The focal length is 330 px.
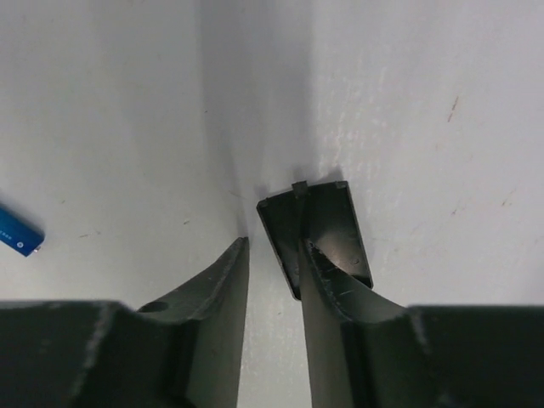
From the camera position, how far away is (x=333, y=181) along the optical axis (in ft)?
0.455

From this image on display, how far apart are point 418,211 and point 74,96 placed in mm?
148

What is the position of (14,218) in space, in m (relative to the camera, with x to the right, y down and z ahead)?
(-0.114, 0.006, 0.144)

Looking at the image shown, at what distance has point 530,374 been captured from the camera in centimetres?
3.0

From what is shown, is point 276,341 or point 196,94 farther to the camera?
point 276,341

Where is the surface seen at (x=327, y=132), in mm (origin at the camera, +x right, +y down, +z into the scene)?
(20, -29, 130)

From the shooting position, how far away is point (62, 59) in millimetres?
117

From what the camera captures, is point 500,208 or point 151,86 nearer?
point 151,86

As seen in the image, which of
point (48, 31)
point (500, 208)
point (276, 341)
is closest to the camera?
point (48, 31)

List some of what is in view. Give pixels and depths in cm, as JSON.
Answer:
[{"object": "black back panel", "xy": [327, 223], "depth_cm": 14.4}, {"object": "blue battery", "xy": [17, 231], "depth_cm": 14.2}]

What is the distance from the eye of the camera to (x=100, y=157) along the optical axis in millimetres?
135

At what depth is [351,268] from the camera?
15.2cm

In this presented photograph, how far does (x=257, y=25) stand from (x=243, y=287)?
0.296 feet

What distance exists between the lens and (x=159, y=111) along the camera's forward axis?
126mm

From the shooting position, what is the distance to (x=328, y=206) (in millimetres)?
140

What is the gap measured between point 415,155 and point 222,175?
8.0cm

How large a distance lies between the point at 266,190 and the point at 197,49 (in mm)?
60

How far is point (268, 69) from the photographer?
4.71 inches
